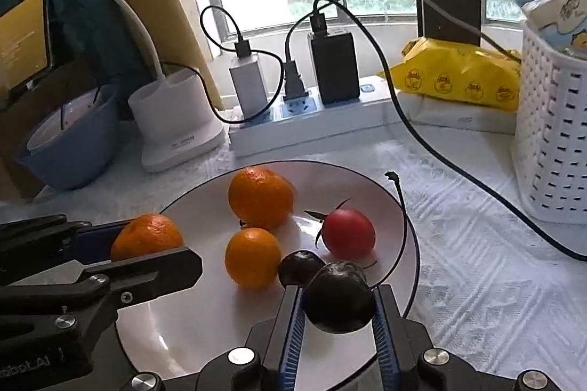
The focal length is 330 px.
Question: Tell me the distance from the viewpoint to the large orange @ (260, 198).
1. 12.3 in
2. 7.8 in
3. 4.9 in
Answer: 2

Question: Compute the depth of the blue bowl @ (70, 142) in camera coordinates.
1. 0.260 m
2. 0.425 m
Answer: 1

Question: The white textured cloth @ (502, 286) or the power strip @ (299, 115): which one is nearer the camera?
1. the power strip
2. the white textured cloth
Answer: 2

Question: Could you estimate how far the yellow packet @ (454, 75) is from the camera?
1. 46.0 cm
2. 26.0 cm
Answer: 2

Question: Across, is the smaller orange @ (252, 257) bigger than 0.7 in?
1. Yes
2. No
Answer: 1

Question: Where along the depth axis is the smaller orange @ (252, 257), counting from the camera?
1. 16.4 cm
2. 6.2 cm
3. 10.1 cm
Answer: 1

